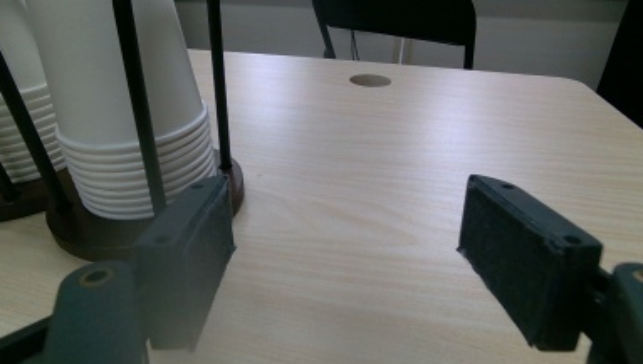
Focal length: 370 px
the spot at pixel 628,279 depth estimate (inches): 2.4
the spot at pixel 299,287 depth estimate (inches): 6.7
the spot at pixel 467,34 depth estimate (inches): 32.4
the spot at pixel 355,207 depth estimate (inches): 8.8
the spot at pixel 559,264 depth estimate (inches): 2.7
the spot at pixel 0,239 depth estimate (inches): 7.5
